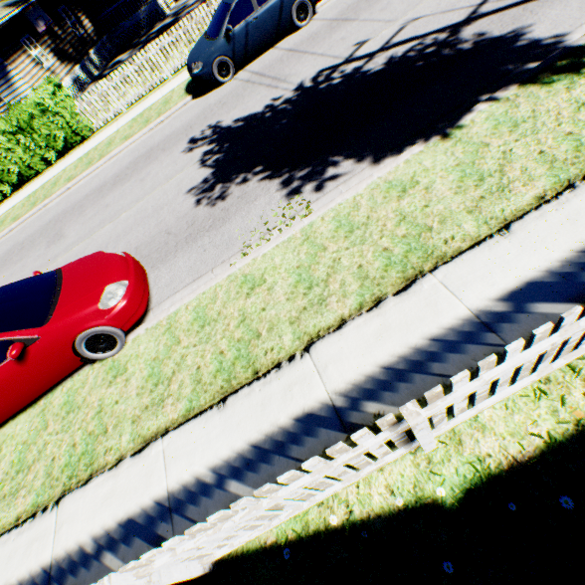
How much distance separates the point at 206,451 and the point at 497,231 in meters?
4.34

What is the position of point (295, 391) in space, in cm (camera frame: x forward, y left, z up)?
(375, -4, -117)

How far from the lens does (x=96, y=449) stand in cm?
447

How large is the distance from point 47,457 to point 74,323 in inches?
82.0

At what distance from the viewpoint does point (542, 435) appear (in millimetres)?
2783

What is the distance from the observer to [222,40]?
9.72 metres

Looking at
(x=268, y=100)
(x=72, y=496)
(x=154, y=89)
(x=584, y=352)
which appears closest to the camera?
(x=584, y=352)

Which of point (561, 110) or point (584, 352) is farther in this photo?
point (561, 110)

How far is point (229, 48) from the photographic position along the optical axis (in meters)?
9.86

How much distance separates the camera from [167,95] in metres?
12.2

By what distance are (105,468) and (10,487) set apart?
6.37ft

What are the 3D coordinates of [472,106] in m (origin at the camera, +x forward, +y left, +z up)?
(5.17, -2.86, 2.97)

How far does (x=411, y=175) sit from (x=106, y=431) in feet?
19.3

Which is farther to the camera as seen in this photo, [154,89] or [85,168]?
[154,89]

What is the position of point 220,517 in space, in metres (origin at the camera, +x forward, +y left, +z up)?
(2.24, 0.51, -1.59)

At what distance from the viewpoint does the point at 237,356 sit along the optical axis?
4.35m

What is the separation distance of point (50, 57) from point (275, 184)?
22.7 metres

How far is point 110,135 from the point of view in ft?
40.8

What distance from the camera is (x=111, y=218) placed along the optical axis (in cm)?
857

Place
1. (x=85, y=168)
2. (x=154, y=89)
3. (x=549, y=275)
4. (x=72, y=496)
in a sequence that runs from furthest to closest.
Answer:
1. (x=154, y=89)
2. (x=85, y=168)
3. (x=72, y=496)
4. (x=549, y=275)

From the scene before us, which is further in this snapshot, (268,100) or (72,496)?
(268,100)

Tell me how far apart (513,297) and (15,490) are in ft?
23.6

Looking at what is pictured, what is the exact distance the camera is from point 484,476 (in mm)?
2789
